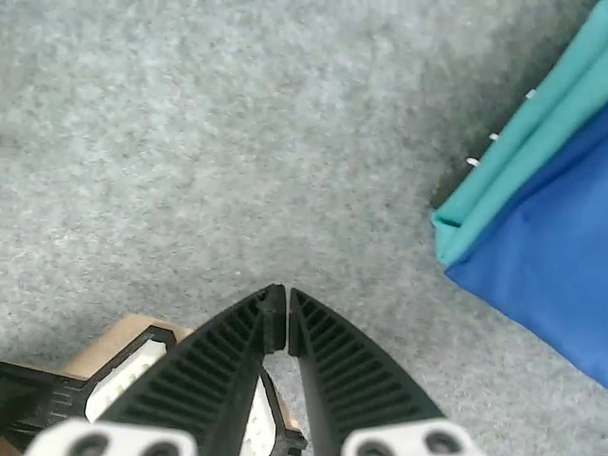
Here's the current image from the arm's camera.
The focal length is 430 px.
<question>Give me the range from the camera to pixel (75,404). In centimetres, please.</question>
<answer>25.9cm</answer>
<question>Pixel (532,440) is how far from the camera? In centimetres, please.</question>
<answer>28.2cm</answer>
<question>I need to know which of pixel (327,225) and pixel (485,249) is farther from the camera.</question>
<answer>pixel (327,225)</answer>
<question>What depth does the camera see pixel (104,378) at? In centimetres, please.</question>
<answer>24.9cm</answer>
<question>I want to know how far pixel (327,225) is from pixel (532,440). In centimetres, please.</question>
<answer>20.5cm</answer>
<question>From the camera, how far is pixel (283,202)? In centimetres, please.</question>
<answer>21.9cm</answer>
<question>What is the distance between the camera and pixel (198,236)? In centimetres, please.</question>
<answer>22.4cm</answer>
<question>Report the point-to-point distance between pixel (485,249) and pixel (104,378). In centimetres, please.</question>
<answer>22.0cm</answer>
